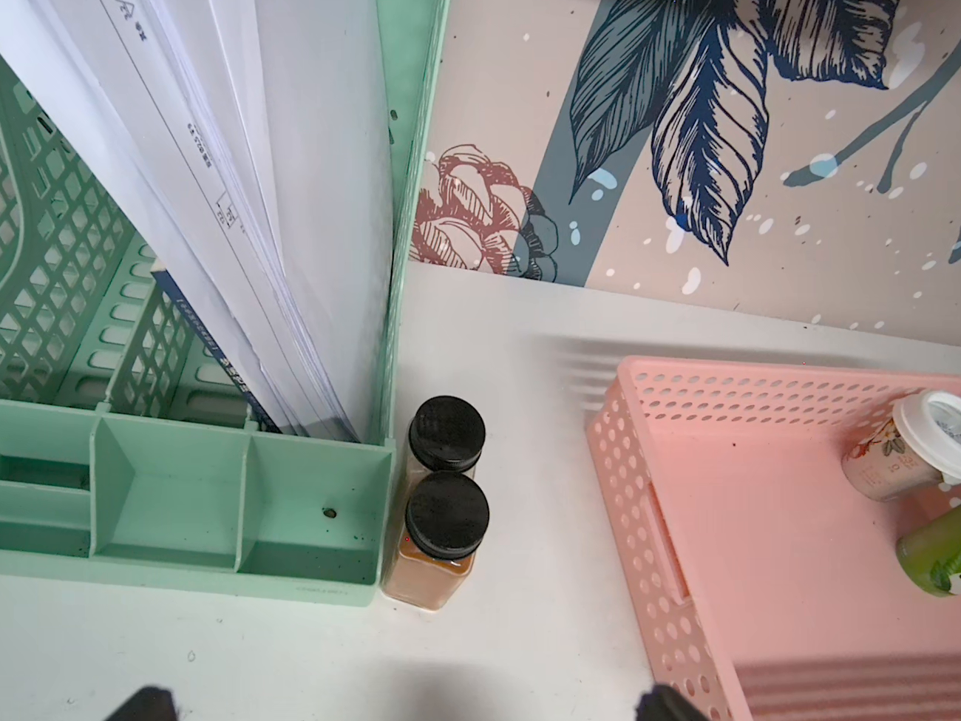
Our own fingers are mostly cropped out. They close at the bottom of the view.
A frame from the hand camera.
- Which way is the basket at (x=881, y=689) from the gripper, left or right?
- right
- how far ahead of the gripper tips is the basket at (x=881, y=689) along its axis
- approx. 17 centimeters
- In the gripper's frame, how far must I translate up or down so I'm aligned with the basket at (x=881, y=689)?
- 23 centimeters down
